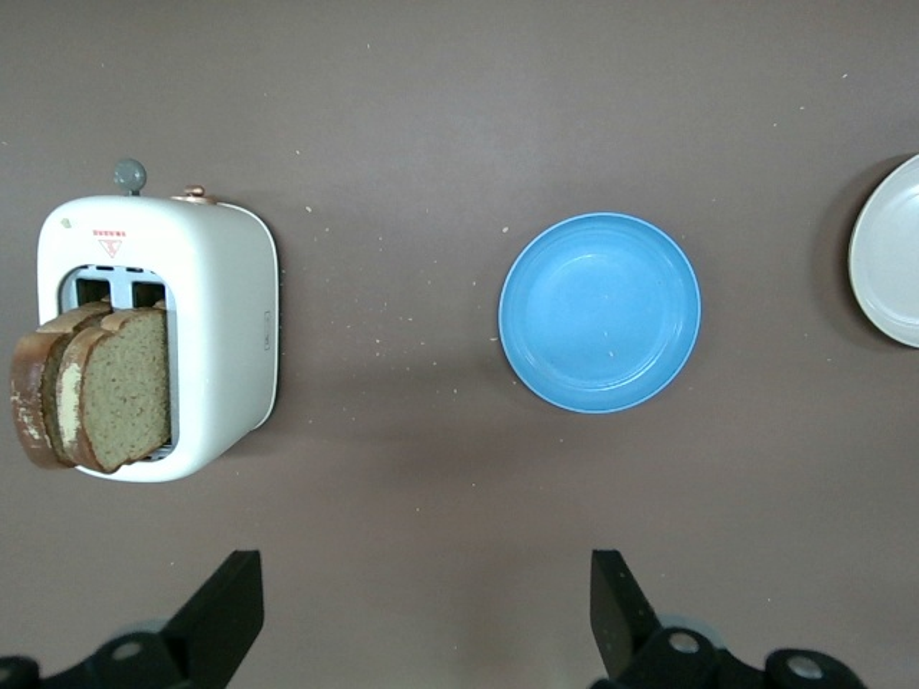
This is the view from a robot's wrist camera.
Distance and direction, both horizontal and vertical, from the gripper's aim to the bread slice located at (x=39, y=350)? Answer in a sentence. In the plane perpendicular to the gripper's axis, the tool must move to align with the bread slice located at (x=39, y=350) by 26.2 cm to the left and 4.5 cm up.
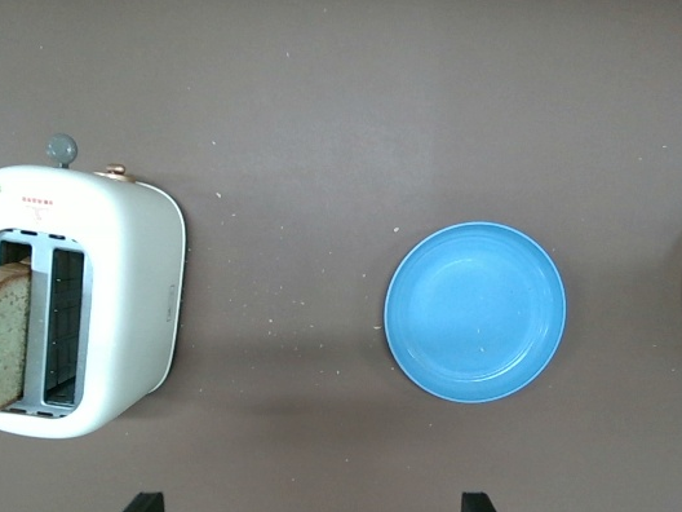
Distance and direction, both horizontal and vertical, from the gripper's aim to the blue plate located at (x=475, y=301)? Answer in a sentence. In the plane perpendicular to the gripper's axis, the tool must move to align with the blue plate by 15.4 cm to the right and 4.0 cm up.
